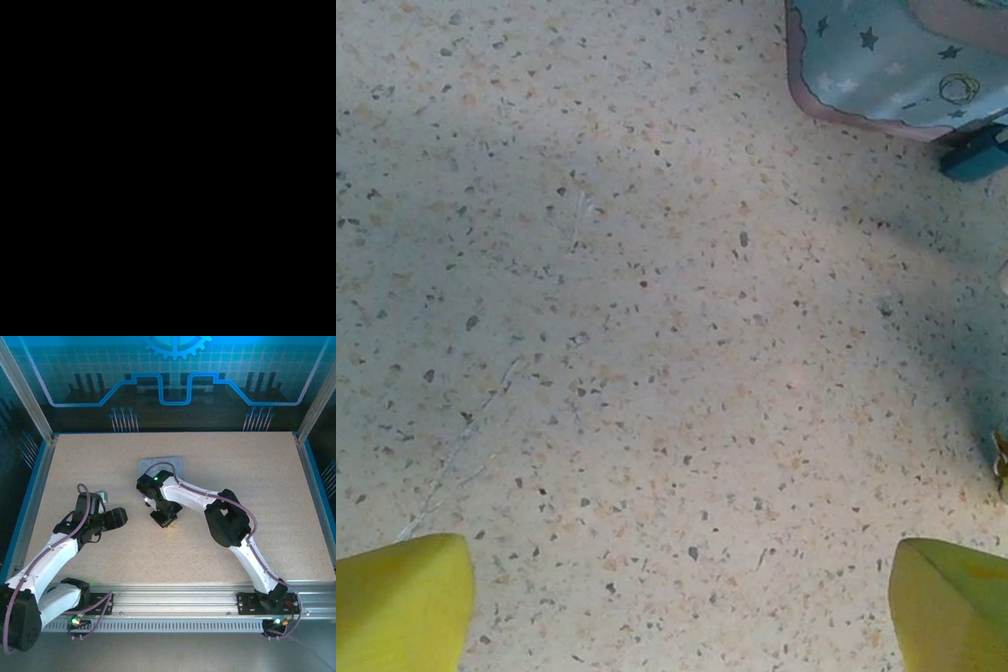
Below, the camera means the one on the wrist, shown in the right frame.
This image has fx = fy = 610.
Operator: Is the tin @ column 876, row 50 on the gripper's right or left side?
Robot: The tin @ column 876, row 50? right.
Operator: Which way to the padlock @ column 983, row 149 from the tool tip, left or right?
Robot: I'd say right.
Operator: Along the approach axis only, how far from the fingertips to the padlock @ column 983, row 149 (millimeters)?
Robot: Still 176 millimeters.
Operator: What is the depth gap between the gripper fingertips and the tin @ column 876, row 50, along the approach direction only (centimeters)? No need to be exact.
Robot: Roughly 15 centimeters ahead of the tips.
